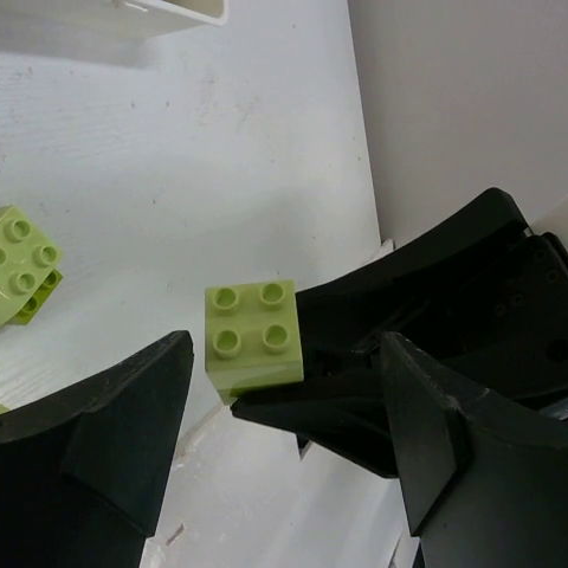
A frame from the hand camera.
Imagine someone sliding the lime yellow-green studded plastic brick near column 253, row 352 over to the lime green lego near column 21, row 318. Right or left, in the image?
Left.
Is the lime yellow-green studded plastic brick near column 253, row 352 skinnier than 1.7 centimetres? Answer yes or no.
No.
